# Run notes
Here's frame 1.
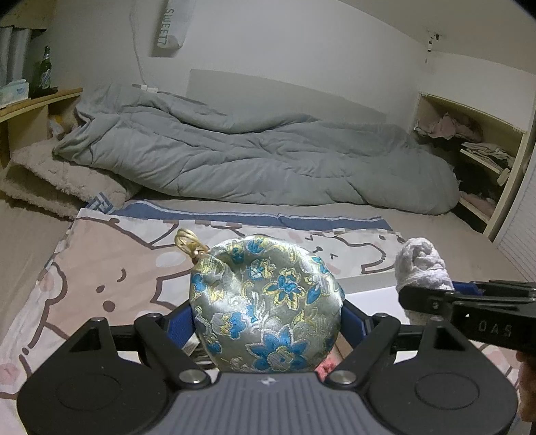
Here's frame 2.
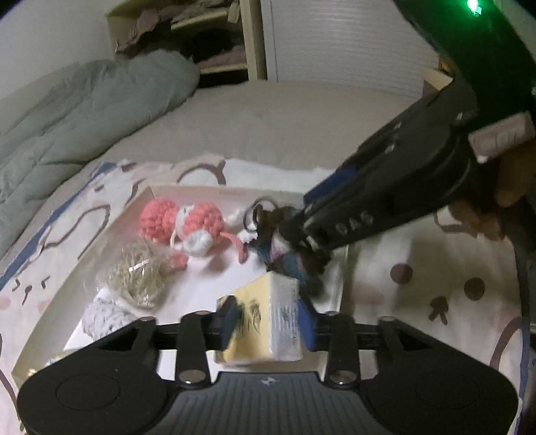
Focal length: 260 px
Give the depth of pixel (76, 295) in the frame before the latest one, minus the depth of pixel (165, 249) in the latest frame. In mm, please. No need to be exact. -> 111
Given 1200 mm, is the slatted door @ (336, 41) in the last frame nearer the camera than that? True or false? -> true
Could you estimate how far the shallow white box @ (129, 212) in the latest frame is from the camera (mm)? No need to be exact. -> 307
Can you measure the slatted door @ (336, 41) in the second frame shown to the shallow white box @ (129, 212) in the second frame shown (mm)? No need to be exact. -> 941
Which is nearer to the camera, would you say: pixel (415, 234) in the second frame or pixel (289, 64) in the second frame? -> pixel (415, 234) in the second frame
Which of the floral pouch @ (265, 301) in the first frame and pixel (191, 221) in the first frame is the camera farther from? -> pixel (191, 221) in the first frame
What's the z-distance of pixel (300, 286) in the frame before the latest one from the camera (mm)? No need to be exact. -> 123
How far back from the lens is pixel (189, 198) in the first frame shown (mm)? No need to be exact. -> 789
